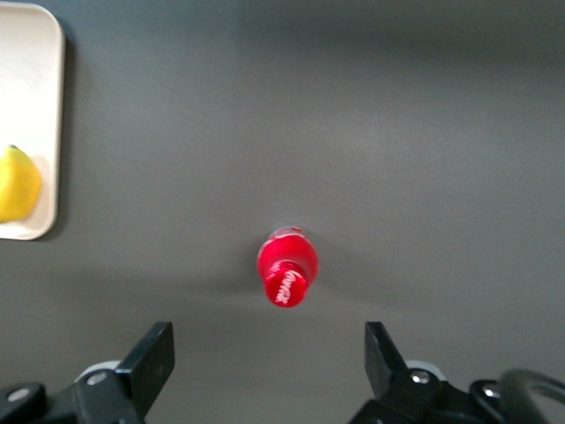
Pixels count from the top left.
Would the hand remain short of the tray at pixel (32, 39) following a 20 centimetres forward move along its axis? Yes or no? yes
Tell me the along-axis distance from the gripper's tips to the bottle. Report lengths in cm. To be level with the bottle, the gripper must still advance 6.1 centimetres.
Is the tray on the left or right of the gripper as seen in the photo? Measured against the claw, the tray lies left.
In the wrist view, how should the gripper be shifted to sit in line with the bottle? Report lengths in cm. Pointing the fingers straight at the bottle calls for a shift of 0.6 centimetres right and 0.4 centimetres up.
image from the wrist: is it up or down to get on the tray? In image space, the end effector points at the tray after moving up.
